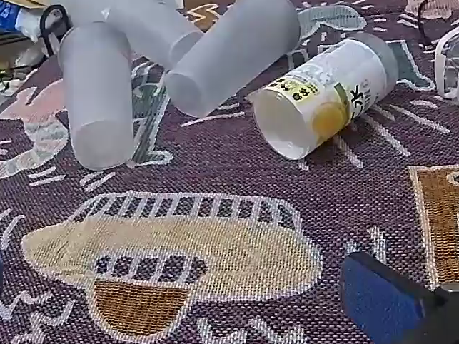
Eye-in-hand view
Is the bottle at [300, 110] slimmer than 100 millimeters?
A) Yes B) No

A) Yes

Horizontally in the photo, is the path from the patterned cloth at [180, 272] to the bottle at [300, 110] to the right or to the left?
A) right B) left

A) right

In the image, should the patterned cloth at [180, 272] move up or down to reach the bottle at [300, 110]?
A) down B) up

B) up

